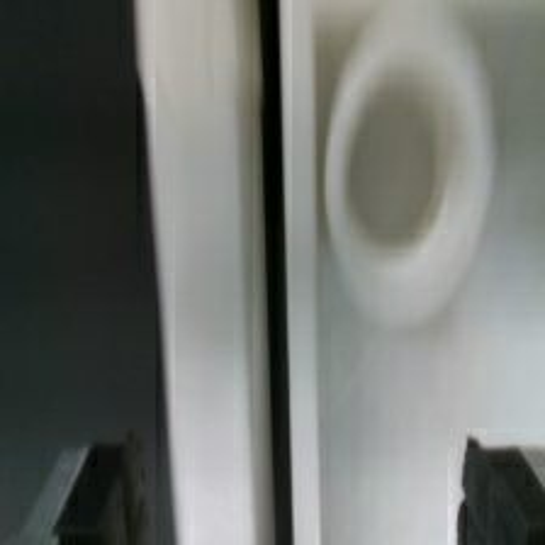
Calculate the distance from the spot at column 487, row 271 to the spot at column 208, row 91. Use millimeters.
76 mm
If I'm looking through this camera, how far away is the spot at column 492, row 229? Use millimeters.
100 mm
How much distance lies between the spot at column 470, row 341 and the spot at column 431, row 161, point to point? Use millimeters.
30 mm
